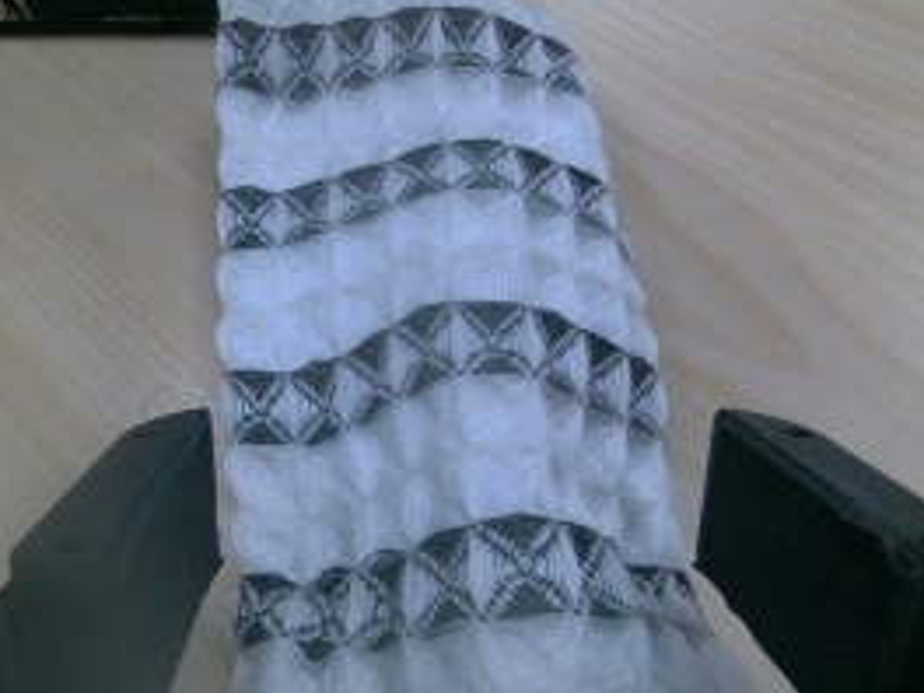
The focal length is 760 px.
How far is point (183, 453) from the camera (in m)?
0.09
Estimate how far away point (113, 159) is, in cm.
17.2
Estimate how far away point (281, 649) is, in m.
0.10
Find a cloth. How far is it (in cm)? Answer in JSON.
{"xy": [488, 652], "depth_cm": 8.2}
